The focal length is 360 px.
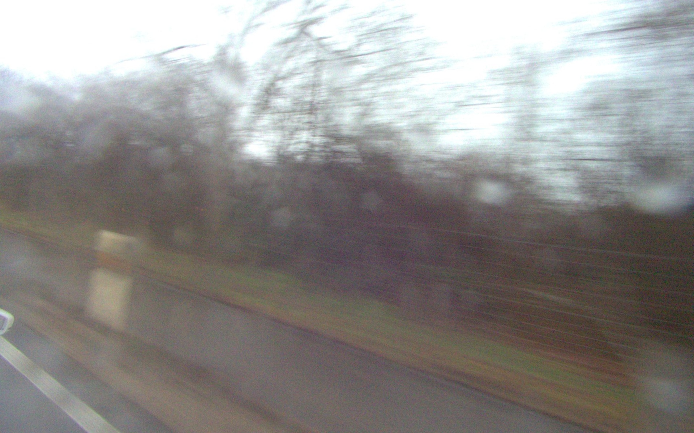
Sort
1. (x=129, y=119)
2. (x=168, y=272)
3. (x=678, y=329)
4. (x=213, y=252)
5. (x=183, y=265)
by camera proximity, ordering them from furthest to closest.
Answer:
(x=129, y=119)
(x=213, y=252)
(x=183, y=265)
(x=168, y=272)
(x=678, y=329)

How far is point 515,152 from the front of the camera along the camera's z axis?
20.2 feet

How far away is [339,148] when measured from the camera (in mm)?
9394

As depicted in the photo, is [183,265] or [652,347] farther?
[183,265]

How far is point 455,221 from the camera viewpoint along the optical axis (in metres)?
8.08

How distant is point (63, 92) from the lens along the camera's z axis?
45.7ft

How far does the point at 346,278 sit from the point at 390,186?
2524 millimetres

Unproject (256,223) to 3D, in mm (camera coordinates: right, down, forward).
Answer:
(-3103, -90, 11977)

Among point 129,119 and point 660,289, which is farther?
point 129,119

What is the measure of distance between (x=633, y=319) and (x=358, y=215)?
604cm

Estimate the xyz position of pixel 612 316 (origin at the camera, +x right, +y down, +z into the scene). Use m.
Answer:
(4.57, 1.51, 6.17)

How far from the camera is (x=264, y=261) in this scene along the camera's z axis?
34.5ft

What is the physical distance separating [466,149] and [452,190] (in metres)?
1.95

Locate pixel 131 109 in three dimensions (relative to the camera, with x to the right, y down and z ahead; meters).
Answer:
(-7.39, -3.84, 12.13)

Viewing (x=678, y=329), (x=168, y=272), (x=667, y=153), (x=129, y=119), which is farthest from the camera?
(x=129, y=119)

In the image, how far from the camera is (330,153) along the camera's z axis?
29.7 feet

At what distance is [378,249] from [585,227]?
6.92m

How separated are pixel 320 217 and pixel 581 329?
6.46 m

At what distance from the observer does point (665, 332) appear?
641cm

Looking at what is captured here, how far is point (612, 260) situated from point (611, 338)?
5.90 feet

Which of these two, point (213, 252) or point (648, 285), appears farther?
point (213, 252)

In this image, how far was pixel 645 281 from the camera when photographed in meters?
6.33

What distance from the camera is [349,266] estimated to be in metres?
10.00
